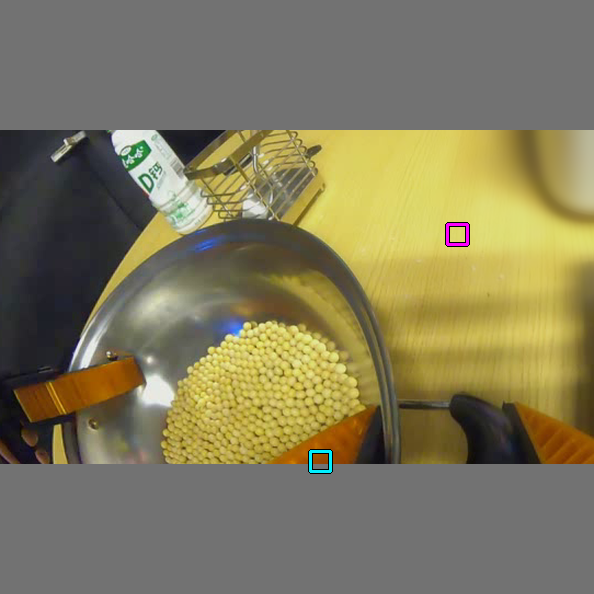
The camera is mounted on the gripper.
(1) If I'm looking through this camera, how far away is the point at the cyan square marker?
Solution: approximately 10.6 cm
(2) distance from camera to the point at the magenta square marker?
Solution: approximately 22.8 cm
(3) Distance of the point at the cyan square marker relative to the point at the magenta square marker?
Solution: approximately 19.9 cm
